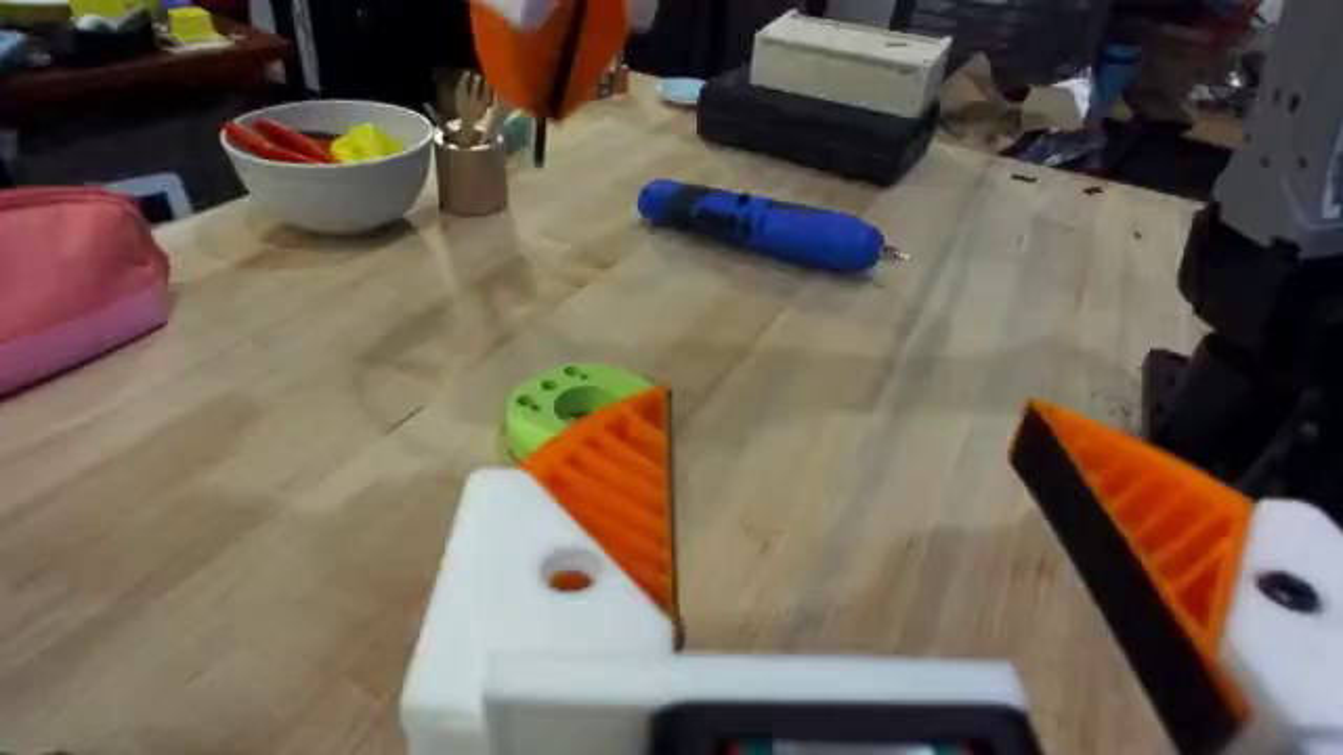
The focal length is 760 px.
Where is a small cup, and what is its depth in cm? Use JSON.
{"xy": [469, 166], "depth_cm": 62.3}
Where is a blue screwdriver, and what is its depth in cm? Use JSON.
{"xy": [813, 238], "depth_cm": 59.7}
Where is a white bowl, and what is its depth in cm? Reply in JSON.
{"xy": [347, 198], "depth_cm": 55.6}
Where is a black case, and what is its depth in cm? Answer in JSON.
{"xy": [855, 143], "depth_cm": 76.8}
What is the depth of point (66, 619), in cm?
31.4
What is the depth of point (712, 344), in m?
0.519
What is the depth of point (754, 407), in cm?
46.6
